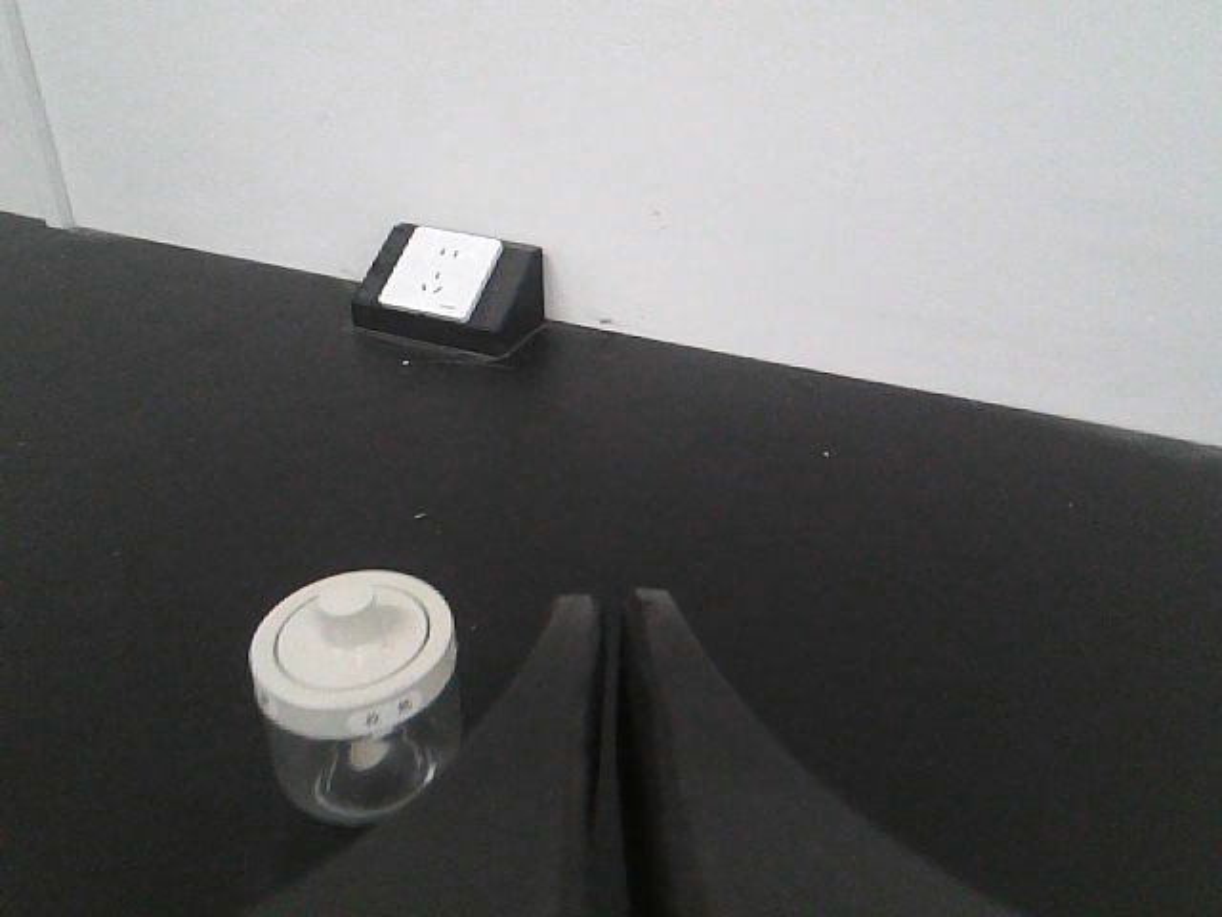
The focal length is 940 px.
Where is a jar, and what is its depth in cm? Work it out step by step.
Position in the image: (354, 658)
Endpoints: (263, 716), (454, 678)
Size in the image = √((454 − 263)² + (716 − 678)²) = 195 px
Real size ≈ 7.2 cm
Depth = focal length × real size ÷ size in the image = 940 × 7.2 ÷ 195 = 34.7 cm
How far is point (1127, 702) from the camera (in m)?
0.467
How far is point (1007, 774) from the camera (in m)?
0.428
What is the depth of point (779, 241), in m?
0.732
